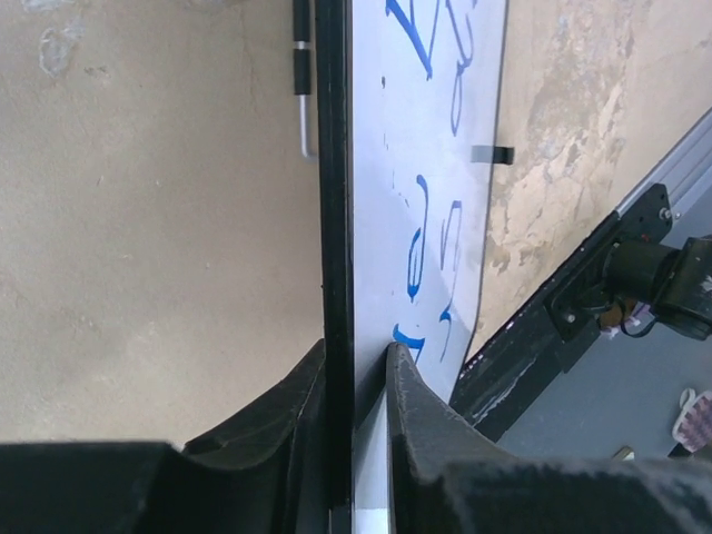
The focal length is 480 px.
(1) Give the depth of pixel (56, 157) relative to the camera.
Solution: around 9.9 inches
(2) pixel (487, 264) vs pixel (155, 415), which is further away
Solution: pixel (487, 264)
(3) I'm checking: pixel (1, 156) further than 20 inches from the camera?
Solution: no
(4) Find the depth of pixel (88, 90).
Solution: around 9.8 inches
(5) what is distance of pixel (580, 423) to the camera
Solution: around 22.7 inches
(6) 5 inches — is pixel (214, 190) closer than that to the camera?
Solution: no
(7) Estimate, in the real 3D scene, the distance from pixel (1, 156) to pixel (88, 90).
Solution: around 2.0 inches
